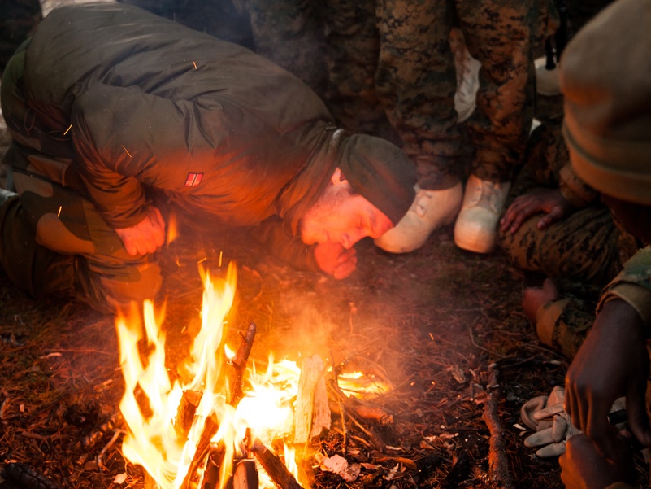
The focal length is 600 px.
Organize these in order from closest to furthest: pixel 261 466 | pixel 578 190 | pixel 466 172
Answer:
pixel 261 466, pixel 578 190, pixel 466 172

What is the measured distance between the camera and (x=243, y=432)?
2521 mm

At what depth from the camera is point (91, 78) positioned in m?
3.32

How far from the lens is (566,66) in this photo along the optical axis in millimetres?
1361

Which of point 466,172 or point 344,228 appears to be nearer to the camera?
point 344,228

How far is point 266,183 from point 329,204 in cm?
43

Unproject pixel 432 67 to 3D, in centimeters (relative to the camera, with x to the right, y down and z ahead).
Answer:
(71, -117, 395)

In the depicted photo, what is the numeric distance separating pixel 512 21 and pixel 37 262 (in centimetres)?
325

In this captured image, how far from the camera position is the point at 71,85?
130 inches

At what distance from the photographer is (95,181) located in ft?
10.8

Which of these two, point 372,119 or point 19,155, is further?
point 372,119

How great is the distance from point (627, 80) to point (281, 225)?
3.06 meters

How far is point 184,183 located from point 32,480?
156cm

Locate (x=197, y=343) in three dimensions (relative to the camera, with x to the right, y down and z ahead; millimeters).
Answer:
(-667, 519, 3168)

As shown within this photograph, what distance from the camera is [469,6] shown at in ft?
11.8

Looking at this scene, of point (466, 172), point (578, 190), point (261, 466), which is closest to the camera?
point (261, 466)

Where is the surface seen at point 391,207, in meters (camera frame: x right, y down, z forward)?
(0.40, -0.23, 3.64)

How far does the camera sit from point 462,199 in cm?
427

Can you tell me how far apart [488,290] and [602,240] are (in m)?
0.75

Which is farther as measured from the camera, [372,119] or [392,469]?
[372,119]

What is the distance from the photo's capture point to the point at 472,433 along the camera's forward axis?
282 centimetres

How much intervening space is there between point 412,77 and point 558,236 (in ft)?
4.57

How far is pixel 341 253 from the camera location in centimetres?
400
